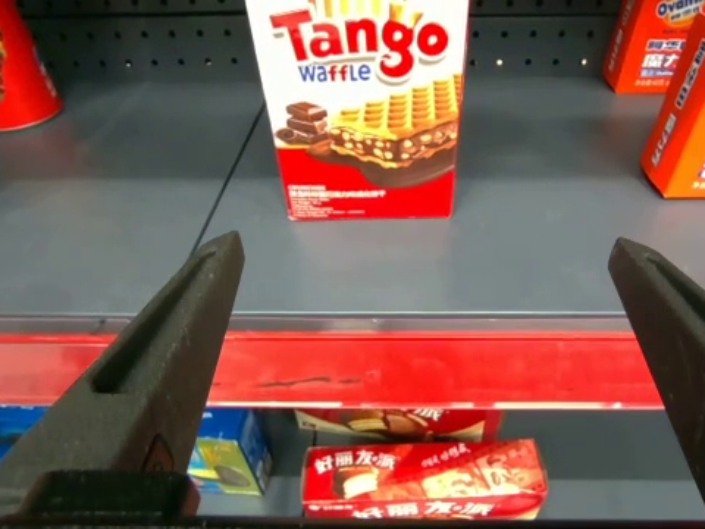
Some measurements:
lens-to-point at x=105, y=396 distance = 8 centimeters
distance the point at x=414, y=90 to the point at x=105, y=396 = 21 centimeters
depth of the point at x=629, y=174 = 31 centimeters
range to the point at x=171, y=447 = 8 centimeters
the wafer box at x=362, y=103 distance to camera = 25 centimeters
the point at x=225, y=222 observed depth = 30 centimeters
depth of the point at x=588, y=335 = 22 centimeters
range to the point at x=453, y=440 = 56 centimeters
